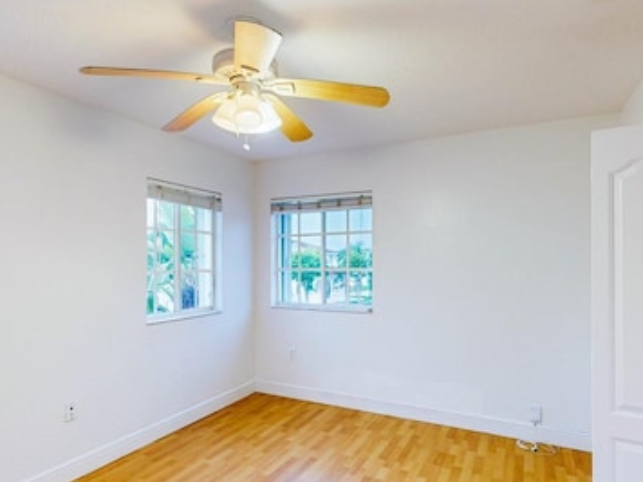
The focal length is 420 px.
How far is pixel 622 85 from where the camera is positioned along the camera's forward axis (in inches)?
95.1

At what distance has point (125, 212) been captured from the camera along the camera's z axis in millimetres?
2995

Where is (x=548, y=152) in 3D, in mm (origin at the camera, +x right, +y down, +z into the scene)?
(1648, -634, 3052)

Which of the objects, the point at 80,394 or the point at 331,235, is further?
the point at 331,235

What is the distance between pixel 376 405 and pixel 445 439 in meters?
0.71

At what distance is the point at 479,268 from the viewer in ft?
10.7

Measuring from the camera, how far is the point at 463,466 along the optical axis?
2.66 metres

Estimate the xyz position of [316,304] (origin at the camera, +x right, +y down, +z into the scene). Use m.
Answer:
(-0.04, 0.63, 4.06)

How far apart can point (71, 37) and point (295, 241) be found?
2618mm

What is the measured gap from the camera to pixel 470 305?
3.29 metres

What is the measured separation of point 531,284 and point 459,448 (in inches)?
51.6

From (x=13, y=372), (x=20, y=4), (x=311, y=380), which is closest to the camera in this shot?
(x=20, y=4)

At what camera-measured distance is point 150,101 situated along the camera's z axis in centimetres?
269

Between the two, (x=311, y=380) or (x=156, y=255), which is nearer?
(x=156, y=255)

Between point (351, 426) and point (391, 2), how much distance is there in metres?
2.96

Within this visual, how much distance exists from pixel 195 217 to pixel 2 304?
1.69 m

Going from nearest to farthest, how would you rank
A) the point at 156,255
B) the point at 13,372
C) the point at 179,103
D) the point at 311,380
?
1. the point at 13,372
2. the point at 179,103
3. the point at 156,255
4. the point at 311,380

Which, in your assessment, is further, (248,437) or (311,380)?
(311,380)

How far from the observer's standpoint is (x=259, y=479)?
2518 millimetres

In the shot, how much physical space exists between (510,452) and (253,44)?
3011 millimetres

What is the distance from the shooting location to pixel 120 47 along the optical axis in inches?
79.2

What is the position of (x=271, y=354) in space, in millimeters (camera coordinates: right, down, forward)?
(-494, 1149, 4158)

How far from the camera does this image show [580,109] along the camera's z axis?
279 cm
